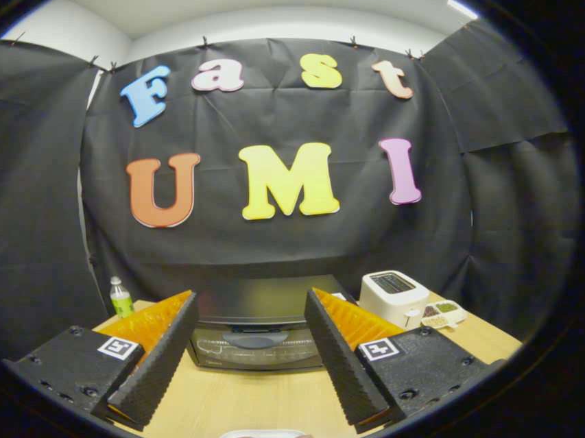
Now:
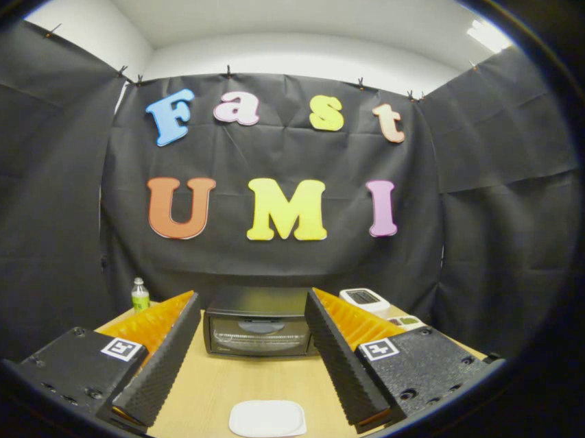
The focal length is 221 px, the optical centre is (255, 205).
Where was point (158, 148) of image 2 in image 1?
[135, 129]
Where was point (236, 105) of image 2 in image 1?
[216, 73]
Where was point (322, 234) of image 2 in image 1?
[334, 206]
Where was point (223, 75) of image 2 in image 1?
[200, 47]
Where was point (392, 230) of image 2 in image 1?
[416, 196]
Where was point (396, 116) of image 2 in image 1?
[399, 72]
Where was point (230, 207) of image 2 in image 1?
[220, 183]
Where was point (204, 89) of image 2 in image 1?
[180, 63]
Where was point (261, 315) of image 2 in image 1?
[255, 323]
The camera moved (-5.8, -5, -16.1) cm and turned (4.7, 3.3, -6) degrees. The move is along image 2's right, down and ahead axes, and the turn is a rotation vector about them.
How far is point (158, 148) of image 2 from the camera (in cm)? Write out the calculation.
Same point in image 1: (135, 129)
Lens distortion: too large to triangulate
Depth: about 96.0 cm
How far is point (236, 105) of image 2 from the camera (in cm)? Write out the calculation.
Same point in image 1: (216, 73)
Lens distortion: too large to triangulate
Depth: about 102.8 cm
